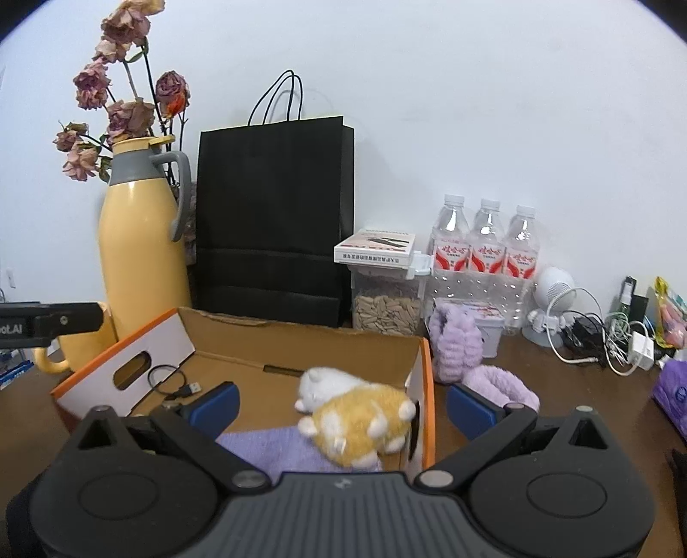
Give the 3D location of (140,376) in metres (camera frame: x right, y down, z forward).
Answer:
(-0.238, 0.078, 0.312)

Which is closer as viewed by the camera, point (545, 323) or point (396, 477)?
point (396, 477)

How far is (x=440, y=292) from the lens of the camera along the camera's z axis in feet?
1.642

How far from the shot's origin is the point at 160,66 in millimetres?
471

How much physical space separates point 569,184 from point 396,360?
45.3cm

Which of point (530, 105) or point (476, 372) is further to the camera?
point (530, 105)

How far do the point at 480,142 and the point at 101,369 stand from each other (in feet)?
2.046

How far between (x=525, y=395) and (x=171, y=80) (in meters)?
0.613

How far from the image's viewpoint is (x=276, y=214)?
1.487 ft

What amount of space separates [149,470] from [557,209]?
62.5cm

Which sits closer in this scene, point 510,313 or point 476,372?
point 476,372

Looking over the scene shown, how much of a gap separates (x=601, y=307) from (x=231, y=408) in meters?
0.689

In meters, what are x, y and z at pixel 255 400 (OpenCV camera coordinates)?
(-0.101, 0.103, 0.341)

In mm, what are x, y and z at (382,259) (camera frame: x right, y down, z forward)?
(48, -62, 397)

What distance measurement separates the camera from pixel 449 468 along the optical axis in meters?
0.060

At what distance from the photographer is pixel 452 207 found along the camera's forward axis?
0.475 metres

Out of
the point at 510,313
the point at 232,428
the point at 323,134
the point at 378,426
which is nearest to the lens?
the point at 378,426

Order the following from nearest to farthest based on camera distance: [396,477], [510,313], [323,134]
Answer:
[396,477], [323,134], [510,313]

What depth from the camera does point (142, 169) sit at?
34.3cm

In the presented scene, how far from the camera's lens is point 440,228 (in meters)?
0.497

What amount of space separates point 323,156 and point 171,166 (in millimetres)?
262

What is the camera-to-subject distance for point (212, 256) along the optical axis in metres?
0.497

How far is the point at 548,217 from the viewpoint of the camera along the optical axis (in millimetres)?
469
